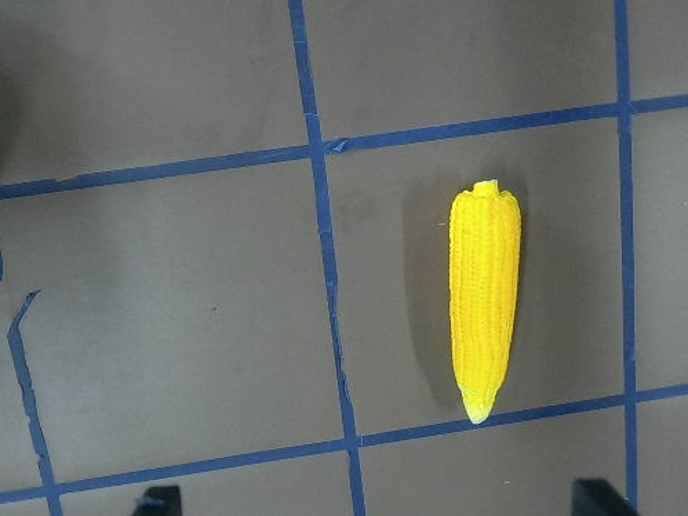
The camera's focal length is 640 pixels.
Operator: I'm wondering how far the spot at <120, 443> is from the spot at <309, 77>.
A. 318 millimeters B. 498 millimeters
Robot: A
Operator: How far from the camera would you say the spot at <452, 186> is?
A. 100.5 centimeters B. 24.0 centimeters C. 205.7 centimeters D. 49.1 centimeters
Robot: D
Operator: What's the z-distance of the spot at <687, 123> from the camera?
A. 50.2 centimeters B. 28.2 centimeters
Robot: A
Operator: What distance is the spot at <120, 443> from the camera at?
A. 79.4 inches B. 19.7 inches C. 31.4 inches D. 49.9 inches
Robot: B
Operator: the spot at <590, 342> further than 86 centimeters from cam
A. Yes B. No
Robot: B
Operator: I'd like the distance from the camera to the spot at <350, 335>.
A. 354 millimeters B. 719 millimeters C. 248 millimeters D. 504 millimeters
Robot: D
